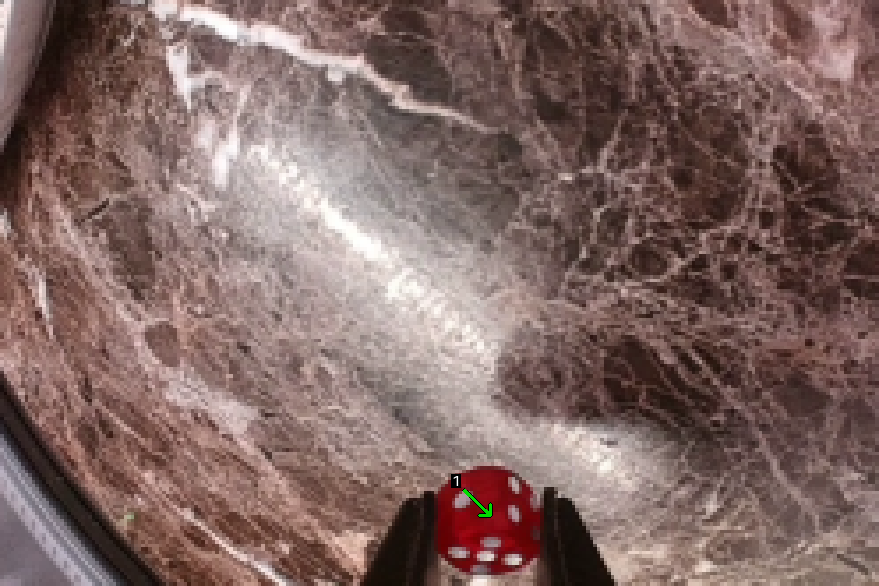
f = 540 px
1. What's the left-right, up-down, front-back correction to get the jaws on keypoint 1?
Right: 0.0 cm, up: 0.9 cm and back: 0.5 cm.
